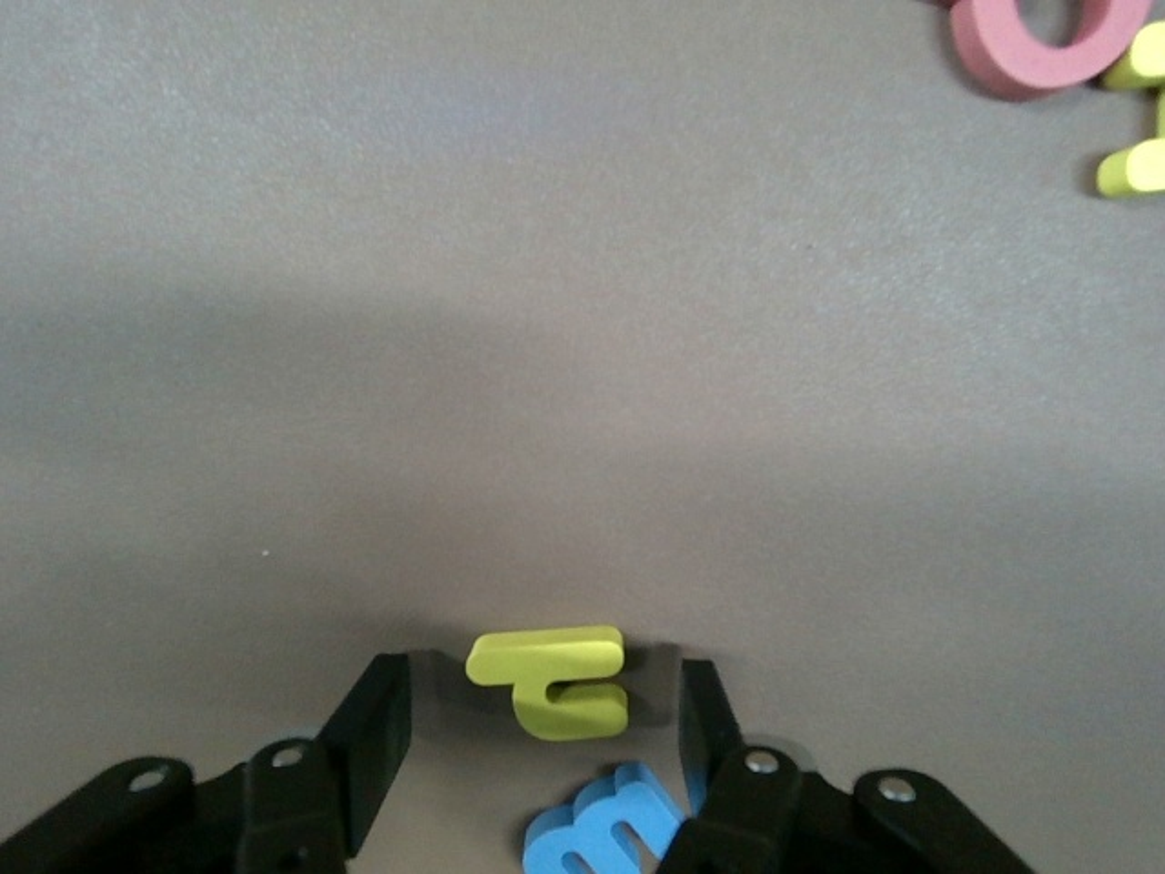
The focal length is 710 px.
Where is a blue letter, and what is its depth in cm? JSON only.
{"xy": [601, 829], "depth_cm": 15.6}
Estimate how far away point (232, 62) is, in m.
0.132
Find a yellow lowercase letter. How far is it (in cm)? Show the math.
Location: (568, 712)
Opposite edges: (542, 631), (551, 740)
Apparent span = √((551 - 542)² + (740 - 631)²) = 109 px
True span ≈ 2.4 cm
Depth = focal length × true span / apparent span = 710 × 2.4 / 109 = 15.6 cm
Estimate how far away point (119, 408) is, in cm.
14.4
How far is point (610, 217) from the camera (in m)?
0.139
